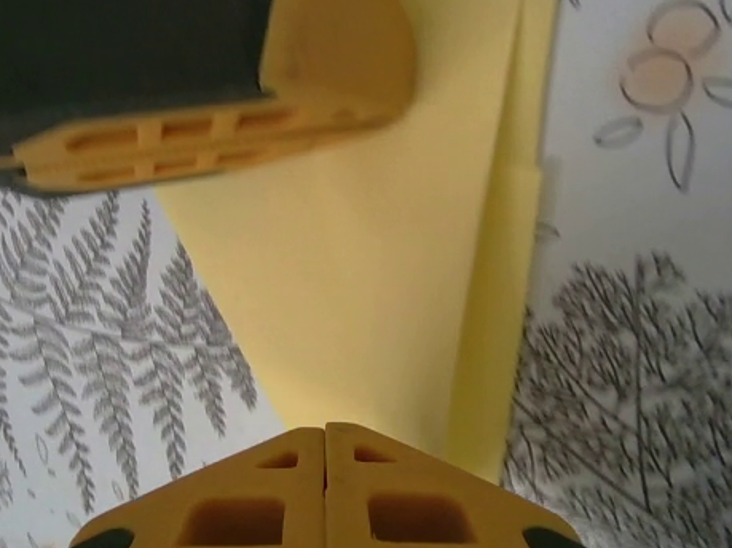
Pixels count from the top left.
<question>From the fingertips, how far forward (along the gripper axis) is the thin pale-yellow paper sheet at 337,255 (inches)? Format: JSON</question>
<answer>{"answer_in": 1.6}</answer>
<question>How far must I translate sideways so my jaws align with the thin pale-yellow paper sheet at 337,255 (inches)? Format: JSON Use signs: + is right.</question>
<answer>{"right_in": 0.1}</answer>
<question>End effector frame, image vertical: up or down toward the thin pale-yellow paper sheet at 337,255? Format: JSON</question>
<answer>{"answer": "up"}</answer>
